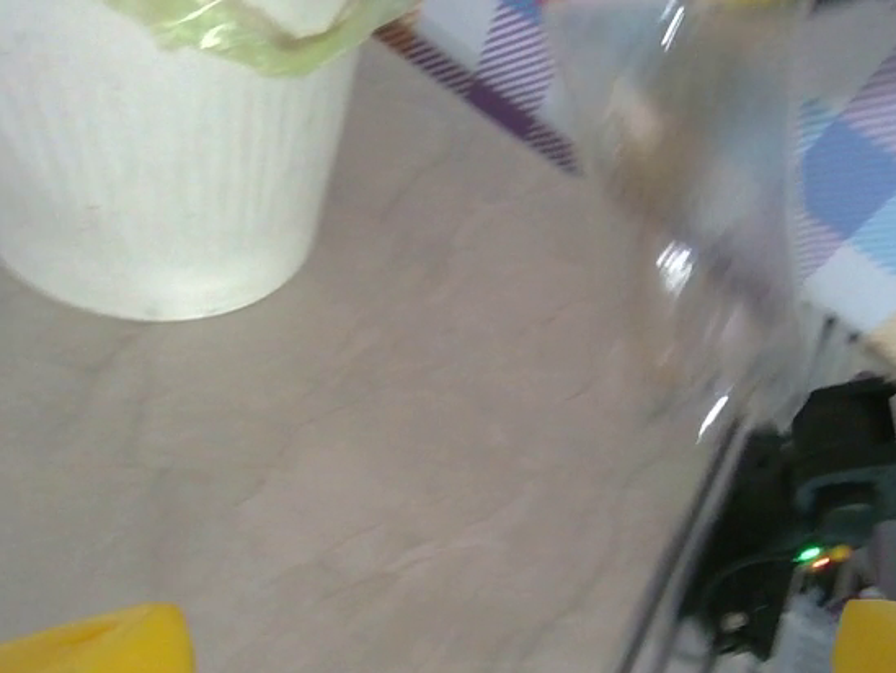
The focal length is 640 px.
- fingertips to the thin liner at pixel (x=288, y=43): Left by 0.100 m, up by 0.089 m, forward by 0.264 m.
